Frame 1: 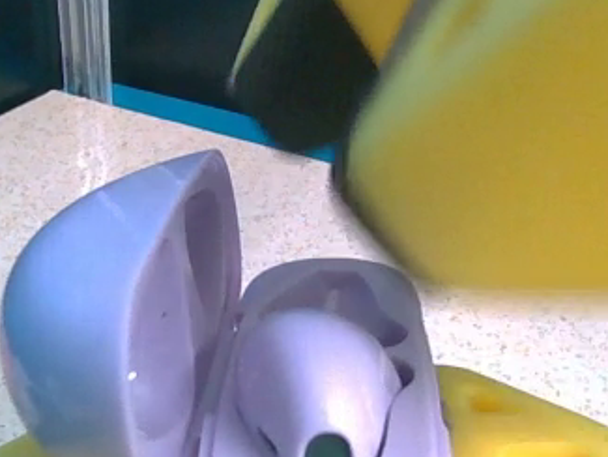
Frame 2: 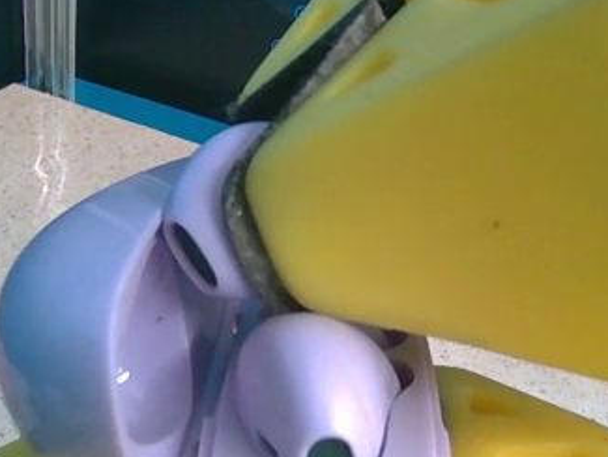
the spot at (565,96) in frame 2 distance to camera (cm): 4
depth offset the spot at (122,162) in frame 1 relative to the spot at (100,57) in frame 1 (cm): -14
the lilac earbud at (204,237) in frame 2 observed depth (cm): 6
